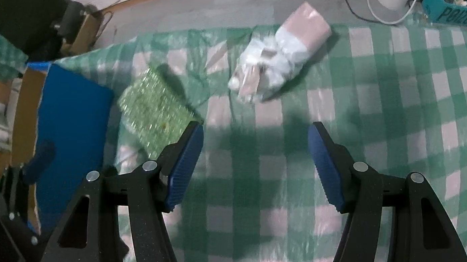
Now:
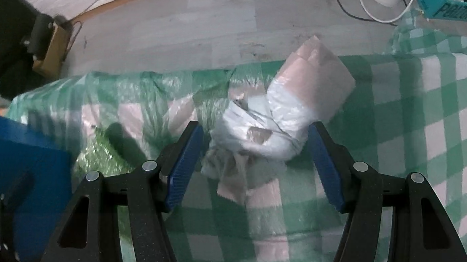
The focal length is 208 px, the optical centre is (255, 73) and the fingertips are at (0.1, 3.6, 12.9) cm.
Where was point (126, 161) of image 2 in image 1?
[170, 86]
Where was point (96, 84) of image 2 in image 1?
[150, 38]
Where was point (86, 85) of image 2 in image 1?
[139, 40]
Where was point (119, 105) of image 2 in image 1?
[168, 51]
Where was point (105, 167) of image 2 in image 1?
[149, 94]
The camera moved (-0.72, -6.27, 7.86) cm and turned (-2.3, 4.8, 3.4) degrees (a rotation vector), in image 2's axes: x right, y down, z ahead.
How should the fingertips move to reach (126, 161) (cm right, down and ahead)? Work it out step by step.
In image 1: (170, 86)
Lens distortion: too large to triangulate
Depth by eye ≈ 15.6 cm
Right of the camera ≈ -12.2 cm
Down from the camera ≈ 8.3 cm
From the fingertips = (right, down, depth) - fingertips = (-12.2, 8.3, 15.6) - (0.1, 3.6, 12.9) = (-12.3, 4.7, 2.7) cm
If I closed now, would that point be between the fingertips? no
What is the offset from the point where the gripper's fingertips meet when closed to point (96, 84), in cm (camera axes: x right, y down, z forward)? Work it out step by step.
In image 1: (150, 38)
Lens distortion: too large to triangulate
Depth by eye ≈ 17.3 cm
Right of the camera ≈ -17.0 cm
Down from the camera ≈ 1.2 cm
From the fingertips = (right, down, depth) - fingertips = (-17.0, 1.2, 17.3) - (0.1, 3.6, 12.9) = (-17.1, -2.4, 4.4) cm
If I closed now, would that point be between the fingertips? no
